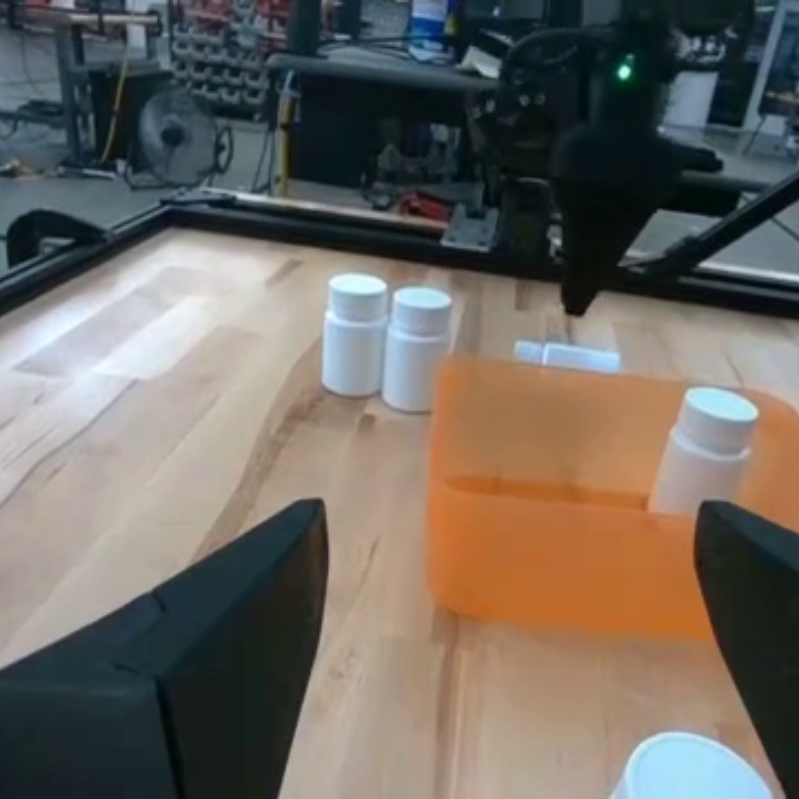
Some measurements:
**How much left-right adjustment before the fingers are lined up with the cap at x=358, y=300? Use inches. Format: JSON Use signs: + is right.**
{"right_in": -2.6}

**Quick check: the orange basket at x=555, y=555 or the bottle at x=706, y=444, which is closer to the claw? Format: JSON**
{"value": "orange basket"}

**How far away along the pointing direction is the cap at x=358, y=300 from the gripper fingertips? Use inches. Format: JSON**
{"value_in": 12.9}

